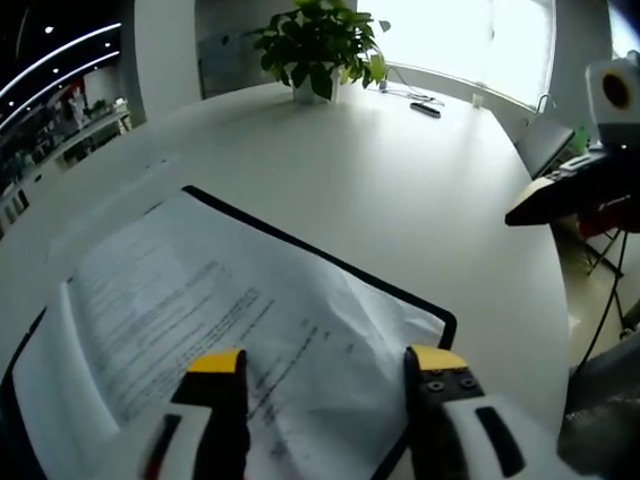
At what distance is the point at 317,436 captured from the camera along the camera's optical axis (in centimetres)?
8.6

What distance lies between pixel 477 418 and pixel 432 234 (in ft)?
0.604

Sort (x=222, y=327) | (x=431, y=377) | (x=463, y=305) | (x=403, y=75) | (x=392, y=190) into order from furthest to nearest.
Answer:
(x=403, y=75) > (x=392, y=190) > (x=463, y=305) > (x=222, y=327) > (x=431, y=377)

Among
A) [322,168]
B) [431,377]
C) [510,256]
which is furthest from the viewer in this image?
[322,168]

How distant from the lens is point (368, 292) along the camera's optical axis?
0.149 m

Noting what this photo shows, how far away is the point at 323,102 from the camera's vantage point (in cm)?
59.4

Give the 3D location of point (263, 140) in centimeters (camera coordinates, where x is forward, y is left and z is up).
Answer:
(37.1, 9.6, 16.7)

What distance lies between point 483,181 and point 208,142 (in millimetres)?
477

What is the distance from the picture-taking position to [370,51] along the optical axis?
1.628ft

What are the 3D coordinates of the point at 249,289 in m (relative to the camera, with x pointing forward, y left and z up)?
(0.152, 0.047, -0.033)

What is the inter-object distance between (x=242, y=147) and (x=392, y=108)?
1.606ft

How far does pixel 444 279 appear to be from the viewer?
0.556ft

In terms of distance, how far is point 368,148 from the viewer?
348mm

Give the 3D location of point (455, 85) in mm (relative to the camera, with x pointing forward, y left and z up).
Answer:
(1458, -1133, 1311)

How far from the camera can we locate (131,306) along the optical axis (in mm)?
133

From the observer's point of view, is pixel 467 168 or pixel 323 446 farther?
pixel 467 168

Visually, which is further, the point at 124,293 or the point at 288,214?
the point at 288,214

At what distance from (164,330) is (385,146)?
380mm

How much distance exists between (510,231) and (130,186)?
0.532 metres

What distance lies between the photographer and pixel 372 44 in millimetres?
476

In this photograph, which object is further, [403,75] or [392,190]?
[403,75]

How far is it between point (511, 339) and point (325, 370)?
0.466 ft

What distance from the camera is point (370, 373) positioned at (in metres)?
0.108
